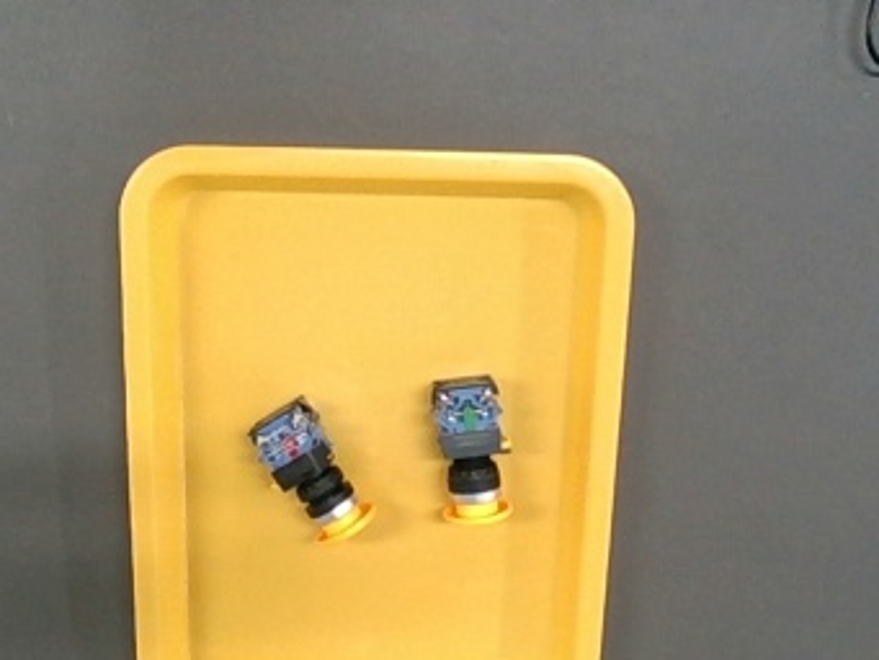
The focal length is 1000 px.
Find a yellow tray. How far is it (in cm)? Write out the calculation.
Pixel: (331, 277)
Endpoints: (129, 437), (614, 449)
Span in pixels = sqrt((614 - 129)**2 + (449 - 437)**2) = 485 px
Physical span ~ 26.4 cm
Distance = focal length * physical span / span in pixels = 1000 * 26.4 / 485 = 54.4 cm
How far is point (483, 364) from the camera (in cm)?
55.8
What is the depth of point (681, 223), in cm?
53.9
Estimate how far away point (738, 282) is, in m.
0.546
